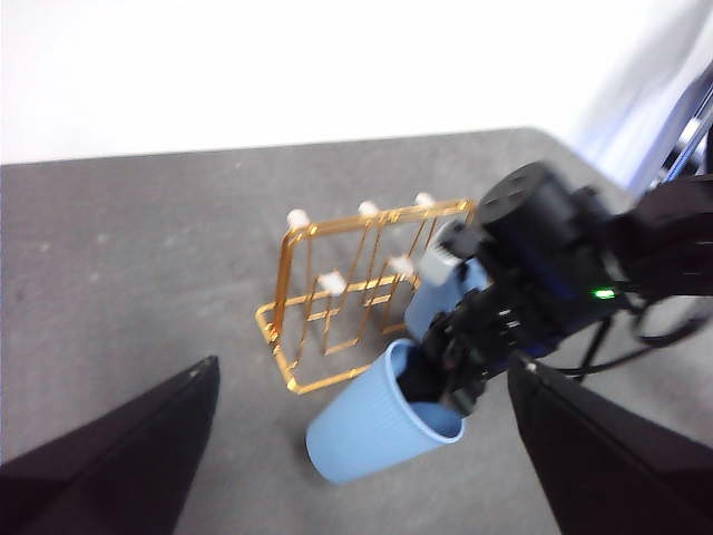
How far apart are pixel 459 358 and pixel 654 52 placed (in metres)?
1.127

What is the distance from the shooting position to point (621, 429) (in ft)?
0.293

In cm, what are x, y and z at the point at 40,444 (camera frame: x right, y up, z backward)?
(-28.9, -15.7, -45.3)

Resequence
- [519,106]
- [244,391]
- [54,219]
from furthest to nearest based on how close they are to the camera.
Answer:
[519,106] > [54,219] > [244,391]

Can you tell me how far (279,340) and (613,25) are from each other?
38.09 inches

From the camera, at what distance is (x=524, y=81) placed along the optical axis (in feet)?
3.461

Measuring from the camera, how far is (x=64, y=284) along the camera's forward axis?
0.590 meters

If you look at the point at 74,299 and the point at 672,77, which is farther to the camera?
the point at 672,77

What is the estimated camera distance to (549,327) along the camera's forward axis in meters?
0.351

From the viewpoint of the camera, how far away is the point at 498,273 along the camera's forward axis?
35.7cm

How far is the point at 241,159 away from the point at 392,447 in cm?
61.6

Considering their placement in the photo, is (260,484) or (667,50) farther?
(667,50)

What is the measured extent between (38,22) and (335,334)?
0.530 metres

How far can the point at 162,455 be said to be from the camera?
0.329 ft

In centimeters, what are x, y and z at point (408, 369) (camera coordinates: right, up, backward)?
(3.4, -8.0, -39.8)

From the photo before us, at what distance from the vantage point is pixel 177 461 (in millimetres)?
107

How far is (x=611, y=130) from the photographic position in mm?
1305
